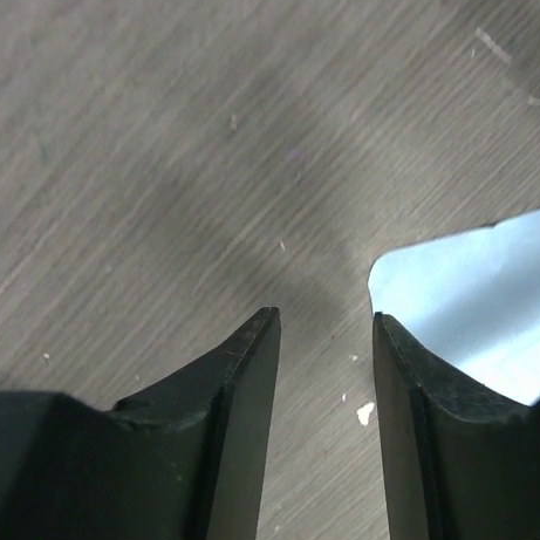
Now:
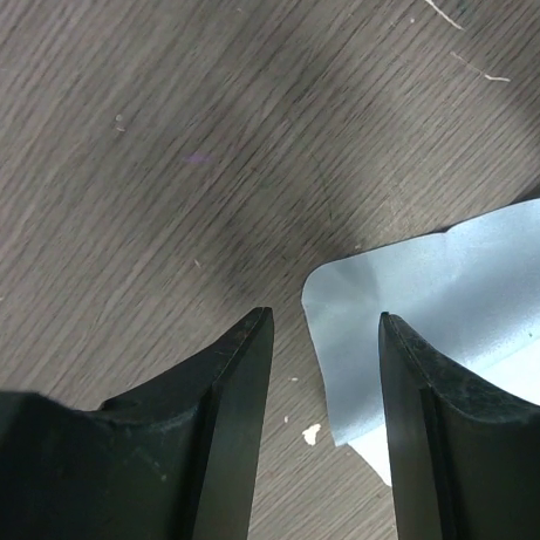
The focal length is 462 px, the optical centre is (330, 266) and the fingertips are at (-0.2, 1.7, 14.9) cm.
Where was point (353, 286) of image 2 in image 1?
[412, 272]
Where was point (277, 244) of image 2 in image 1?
[352, 231]
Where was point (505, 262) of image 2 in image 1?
out of view
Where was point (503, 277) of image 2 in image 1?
out of view
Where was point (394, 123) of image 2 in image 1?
[454, 133]
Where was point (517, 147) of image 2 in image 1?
out of view
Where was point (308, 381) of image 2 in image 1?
[367, 359]
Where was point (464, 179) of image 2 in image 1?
[510, 182]
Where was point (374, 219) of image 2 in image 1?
[434, 213]
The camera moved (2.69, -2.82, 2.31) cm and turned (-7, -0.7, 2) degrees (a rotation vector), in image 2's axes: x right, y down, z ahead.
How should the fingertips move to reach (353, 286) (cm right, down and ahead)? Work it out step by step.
Same point in image 1: (412, 272)
Lens distortion: small
Without the rotation = (412, 272) rotated by (7, 0.7, -2) degrees = (418, 212)
Shift in y = 212 - 286 = -74 px
Pixels from centre = 212 - 266 = -54 px
Depth = (focal length * move down - pixels from centre * move ahead) / shift = (462 * (-2.82) - (-54) * 2.31) / (-74) = (-1302.84 - (-124.74)) / (-74) = -1178.1 / (-74) = 15.9 cm
Right of the camera = (x - centre x) * depth / focal length = (353 - 330) * 15.9 / 462 = 0.8 cm
Down from the camera = (y - centre y) * depth / focal length = (286 - 266) * 15.9 / 462 = 0.7 cm
Offset = (right, down, depth) - fingertips = (0.8, 0.7, 15.9) - (-0.2, 1.7, 14.9) = (1.0, -1.0, 1.0) cm
Between the fingers? maybe
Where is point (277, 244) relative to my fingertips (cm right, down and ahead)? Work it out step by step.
Same point in image 1: (352, 231)
Lens distortion: small
Without the rotation = (352, 231) rotated by (7, 0.7, -2) degrees = (356, 173)
Shift in x = 356 - 277 = 79 px
Pixels from centre = 356 - 330 = 26 px
Depth = (focal length * move right - pixels from centre * move ahead) / shift = (462 * 2.69 - 26 * 2.31) / 79 = (1242.78 - 60.06) / 79 = 1182.72 / 79 = 15.0 cm
Right of the camera = (x - centre x) * depth / focal length = (277 - 330) * 15.0 / 462 = -1.7 cm
Down from the camera = (y - centre y) * depth / focal length = (244 - 266) * 15.0 / 462 = -0.7 cm
Offset = (right, down, depth) - fingertips = (-1.7, -0.7, 15.0) - (-0.2, 1.7, 14.9) = (-1.5, -2.4, 0.1) cm
Between the fingers? no
